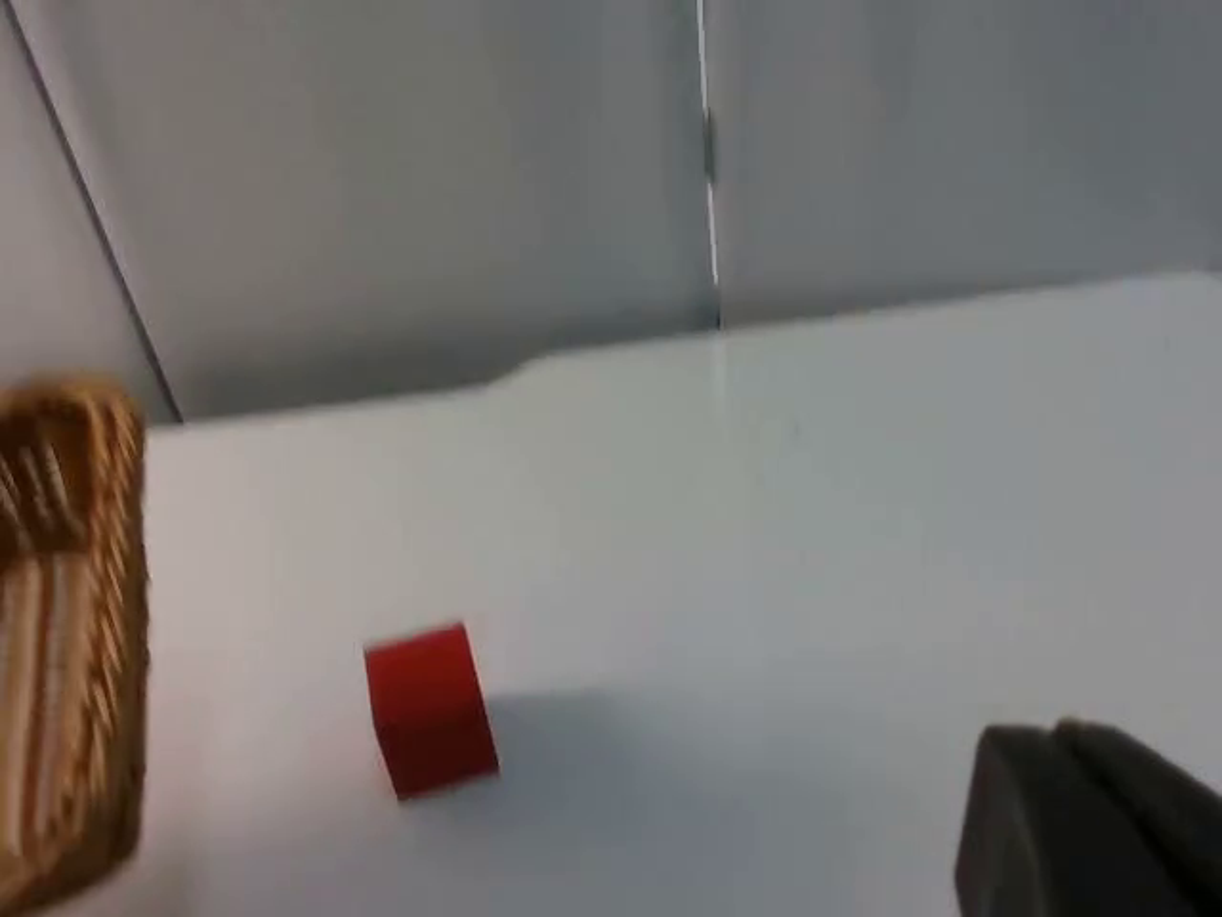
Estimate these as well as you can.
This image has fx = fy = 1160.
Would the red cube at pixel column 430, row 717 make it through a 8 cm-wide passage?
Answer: Yes.
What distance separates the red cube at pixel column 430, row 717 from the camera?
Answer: 517 mm.
